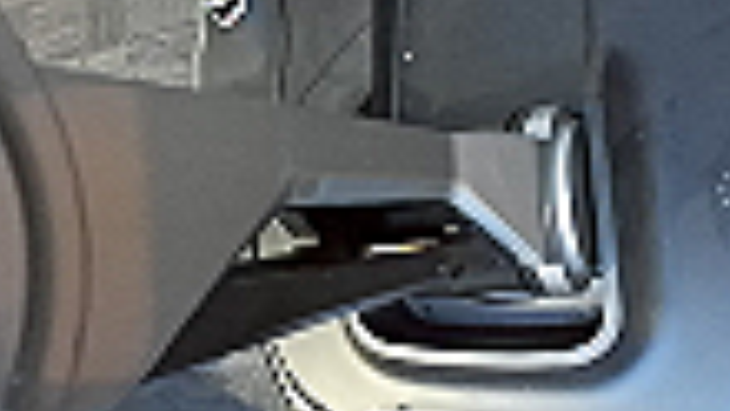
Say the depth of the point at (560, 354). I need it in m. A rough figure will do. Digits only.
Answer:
0.39
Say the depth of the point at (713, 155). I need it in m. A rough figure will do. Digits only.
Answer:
0.37
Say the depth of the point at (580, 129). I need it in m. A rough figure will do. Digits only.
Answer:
0.37
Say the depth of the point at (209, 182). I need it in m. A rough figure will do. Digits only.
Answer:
0.16
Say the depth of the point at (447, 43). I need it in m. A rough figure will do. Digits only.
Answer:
0.52
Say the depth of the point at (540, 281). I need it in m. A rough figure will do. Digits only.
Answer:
0.36
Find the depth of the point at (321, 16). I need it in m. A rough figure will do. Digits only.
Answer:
0.57
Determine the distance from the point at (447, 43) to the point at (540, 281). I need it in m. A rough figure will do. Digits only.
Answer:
0.26
